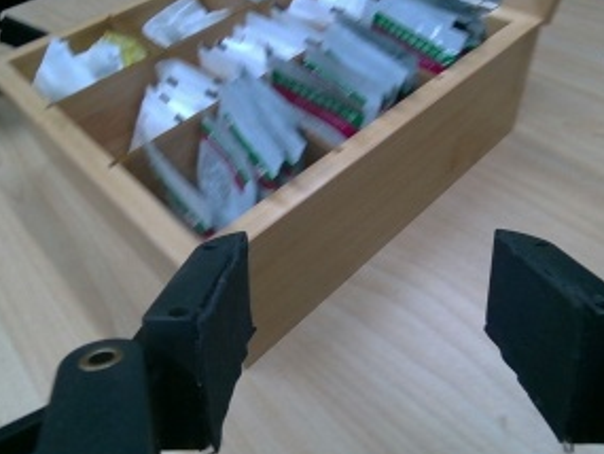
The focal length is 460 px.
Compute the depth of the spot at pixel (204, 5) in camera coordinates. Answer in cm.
33.5
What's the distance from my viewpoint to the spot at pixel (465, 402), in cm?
19.1
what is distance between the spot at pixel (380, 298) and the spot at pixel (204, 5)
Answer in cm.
24.6
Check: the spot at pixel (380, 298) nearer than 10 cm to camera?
no
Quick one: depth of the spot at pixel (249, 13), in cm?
26.9
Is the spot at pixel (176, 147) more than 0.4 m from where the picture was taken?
no
